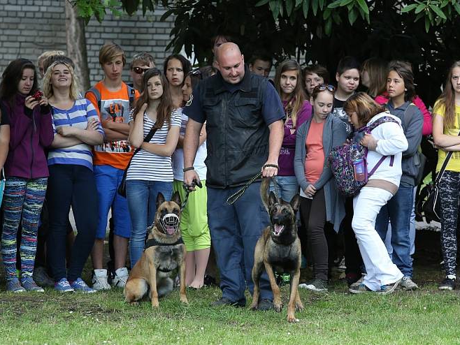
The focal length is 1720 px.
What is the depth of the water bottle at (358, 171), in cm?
1593.7
